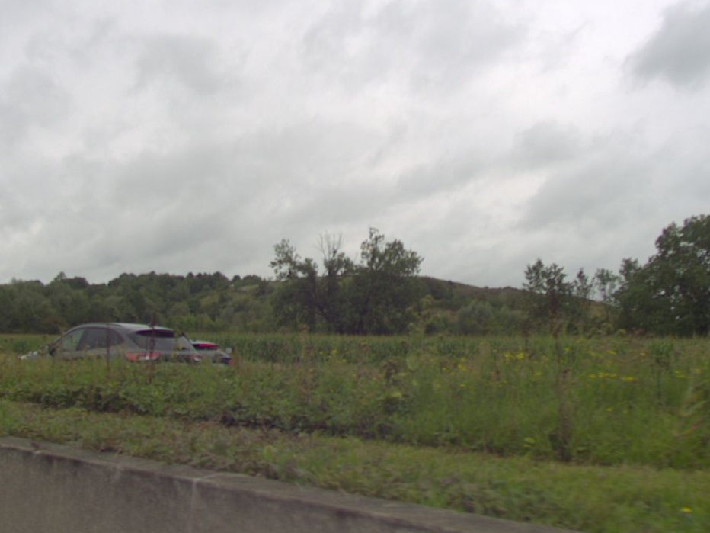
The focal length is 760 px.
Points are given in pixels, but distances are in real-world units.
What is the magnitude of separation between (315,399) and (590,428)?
67.1 inches

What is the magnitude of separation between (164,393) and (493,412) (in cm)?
278

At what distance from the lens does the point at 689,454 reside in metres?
3.34

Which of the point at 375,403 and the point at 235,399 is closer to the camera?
the point at 375,403

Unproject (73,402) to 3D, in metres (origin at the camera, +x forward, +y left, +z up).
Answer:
(6.17, 2.37, -1.11)

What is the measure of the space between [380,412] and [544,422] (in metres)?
1.10

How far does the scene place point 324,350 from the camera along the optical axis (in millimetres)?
5524

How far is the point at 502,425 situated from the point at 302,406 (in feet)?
5.58

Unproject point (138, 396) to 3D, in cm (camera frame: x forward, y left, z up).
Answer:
(556, 163, -95)

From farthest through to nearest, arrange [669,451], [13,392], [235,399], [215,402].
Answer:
[13,392] > [215,402] > [235,399] > [669,451]

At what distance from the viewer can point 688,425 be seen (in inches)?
140

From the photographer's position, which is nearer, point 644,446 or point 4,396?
point 644,446

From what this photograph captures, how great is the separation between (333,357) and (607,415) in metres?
2.34

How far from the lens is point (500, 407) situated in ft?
14.9

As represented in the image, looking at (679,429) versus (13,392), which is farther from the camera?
(13,392)

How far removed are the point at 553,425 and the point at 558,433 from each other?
5cm

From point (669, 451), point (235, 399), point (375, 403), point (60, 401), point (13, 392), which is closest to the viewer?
point (669, 451)

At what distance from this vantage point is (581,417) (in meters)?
3.94

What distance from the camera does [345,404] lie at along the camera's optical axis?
4.68 m

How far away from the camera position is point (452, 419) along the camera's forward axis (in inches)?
164

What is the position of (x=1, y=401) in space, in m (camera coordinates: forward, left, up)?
(6.34, 3.09, -1.15)

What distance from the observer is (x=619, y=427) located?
12.5 feet

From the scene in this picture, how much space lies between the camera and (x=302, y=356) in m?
5.73
